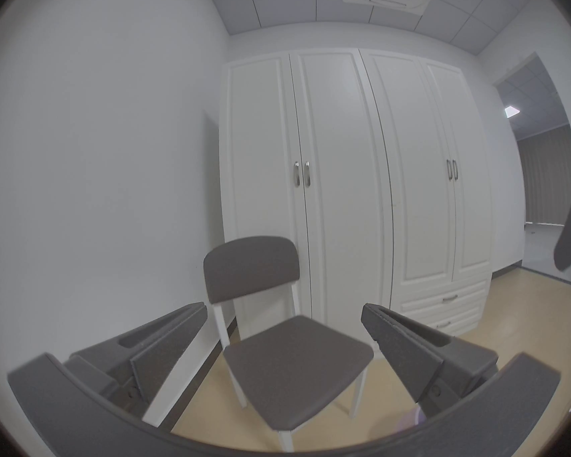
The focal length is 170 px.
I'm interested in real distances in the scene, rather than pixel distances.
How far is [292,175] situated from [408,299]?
0.848 metres

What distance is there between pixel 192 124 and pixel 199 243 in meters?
0.731

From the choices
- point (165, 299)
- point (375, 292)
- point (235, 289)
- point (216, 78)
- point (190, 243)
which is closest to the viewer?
point (235, 289)

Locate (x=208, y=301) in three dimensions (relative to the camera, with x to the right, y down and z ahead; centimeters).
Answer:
(-46.6, 44.6, 95.5)

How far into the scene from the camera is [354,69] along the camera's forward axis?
655 millimetres

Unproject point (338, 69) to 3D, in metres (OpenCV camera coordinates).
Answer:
(0.278, -0.815, 0.664)

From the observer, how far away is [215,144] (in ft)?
3.844

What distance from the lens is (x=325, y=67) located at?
67.0 cm

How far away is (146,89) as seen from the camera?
0.492 m

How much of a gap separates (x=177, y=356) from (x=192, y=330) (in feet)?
0.055

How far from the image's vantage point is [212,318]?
0.971m

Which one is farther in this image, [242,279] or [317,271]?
[317,271]

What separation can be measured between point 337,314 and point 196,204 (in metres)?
0.971

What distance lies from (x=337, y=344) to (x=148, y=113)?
1.177m

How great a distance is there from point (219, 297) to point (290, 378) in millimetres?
327

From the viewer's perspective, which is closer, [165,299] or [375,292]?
[165,299]

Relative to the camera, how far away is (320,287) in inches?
30.89

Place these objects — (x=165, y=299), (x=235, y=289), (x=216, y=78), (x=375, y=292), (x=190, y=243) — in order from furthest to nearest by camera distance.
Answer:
(x=216, y=78), (x=190, y=243), (x=375, y=292), (x=165, y=299), (x=235, y=289)

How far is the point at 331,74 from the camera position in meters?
0.673

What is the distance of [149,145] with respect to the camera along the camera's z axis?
0.572 m

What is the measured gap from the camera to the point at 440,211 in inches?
26.96

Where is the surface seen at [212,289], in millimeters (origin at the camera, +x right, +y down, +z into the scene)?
(-233, 196, 515)
